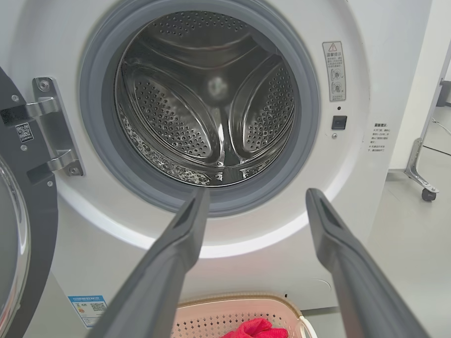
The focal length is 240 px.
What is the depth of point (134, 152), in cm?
36.5
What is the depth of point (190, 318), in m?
0.43
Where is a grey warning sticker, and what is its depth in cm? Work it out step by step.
Position in the image: (333, 48)
Edges: (331, 42), (339, 100)
Size in pixels = sqrt((339 - 331)^2 + (100 - 42)^2) = 59 px
True size ≈ 6.9 cm
Distance from the camera = focal length * true size / size in pixels = 240 * 6.9 / 59 = 28.1 cm
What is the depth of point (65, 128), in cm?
30.4
